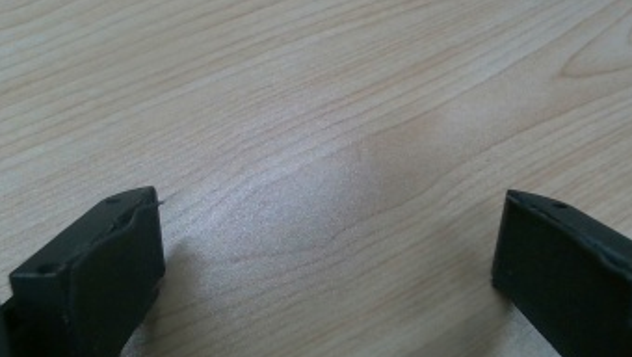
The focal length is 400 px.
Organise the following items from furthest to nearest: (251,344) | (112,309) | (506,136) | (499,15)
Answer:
(499,15), (506,136), (251,344), (112,309)

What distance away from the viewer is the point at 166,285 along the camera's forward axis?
0.10m

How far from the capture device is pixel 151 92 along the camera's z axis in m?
0.12

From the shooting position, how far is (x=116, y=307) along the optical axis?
2.69 inches

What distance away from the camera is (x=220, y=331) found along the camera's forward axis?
0.303 feet

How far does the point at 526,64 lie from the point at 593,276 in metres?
0.09

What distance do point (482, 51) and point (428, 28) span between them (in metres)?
0.02

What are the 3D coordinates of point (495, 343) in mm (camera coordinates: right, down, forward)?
(42, 38, 96)

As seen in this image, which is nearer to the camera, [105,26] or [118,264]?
[118,264]

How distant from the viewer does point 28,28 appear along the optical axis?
0.444 feet

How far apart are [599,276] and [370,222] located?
0.171ft

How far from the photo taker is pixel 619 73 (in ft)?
0.46

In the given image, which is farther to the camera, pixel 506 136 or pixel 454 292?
pixel 506 136

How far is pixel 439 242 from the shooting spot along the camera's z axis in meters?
0.11

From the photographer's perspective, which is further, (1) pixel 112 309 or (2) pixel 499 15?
(2) pixel 499 15

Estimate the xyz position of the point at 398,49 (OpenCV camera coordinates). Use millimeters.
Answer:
(28, -44, 139)

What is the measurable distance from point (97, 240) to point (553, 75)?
0.14 meters

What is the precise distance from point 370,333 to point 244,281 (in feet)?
0.11

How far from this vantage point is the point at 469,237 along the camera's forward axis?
10.8cm

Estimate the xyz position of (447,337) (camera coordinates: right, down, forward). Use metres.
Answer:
(0.030, 0.037, 0.095)

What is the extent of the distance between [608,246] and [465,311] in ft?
0.13

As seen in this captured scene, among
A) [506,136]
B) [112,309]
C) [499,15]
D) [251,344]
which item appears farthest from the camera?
[499,15]

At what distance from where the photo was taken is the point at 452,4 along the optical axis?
0.498 feet
